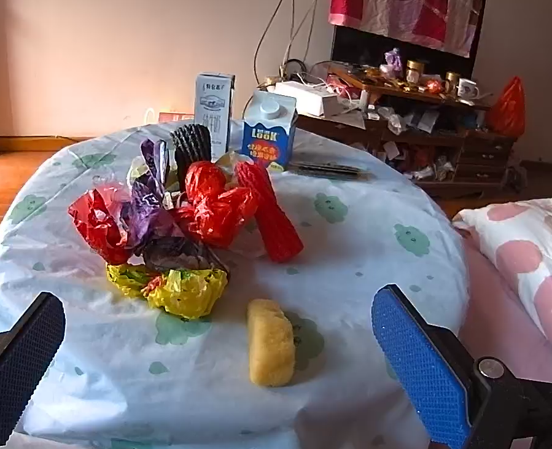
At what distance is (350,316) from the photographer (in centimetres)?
33.9

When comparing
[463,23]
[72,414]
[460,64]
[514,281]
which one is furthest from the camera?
[460,64]

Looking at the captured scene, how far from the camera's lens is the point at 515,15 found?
6.227ft

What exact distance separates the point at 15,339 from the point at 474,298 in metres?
0.69

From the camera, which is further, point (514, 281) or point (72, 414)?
point (514, 281)

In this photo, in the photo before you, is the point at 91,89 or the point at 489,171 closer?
the point at 91,89

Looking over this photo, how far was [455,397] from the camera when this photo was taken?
0.07m

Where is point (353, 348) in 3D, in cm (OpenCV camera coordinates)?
(6.7, 10.4, 30.3)

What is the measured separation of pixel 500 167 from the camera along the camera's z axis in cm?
201.2

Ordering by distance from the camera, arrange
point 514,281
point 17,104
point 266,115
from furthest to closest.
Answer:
point 17,104 > point 514,281 > point 266,115

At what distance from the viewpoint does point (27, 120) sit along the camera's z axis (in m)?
1.67

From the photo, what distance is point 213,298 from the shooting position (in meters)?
0.30

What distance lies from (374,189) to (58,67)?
175.7cm

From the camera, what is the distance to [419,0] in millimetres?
1622

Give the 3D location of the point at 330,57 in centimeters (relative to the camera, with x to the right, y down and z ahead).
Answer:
(31.1, -86.4, 185.1)

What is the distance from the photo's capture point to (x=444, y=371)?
7.6 centimetres

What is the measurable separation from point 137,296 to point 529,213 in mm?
753

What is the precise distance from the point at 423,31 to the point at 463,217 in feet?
4.62

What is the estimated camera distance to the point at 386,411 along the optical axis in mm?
278

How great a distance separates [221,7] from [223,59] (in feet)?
0.90

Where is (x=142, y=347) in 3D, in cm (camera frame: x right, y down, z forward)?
(-9.9, 9.7, 26.9)

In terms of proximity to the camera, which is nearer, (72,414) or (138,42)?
(72,414)

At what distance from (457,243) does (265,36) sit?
1.63 meters
